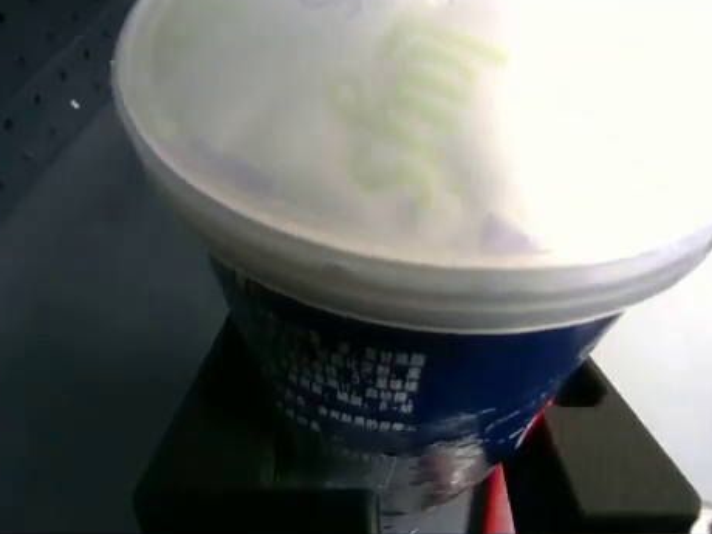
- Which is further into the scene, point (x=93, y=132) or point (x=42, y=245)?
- Point (x=93, y=132)
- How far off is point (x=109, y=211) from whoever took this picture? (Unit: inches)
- 11.8 inches
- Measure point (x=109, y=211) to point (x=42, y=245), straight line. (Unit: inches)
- 1.6 inches
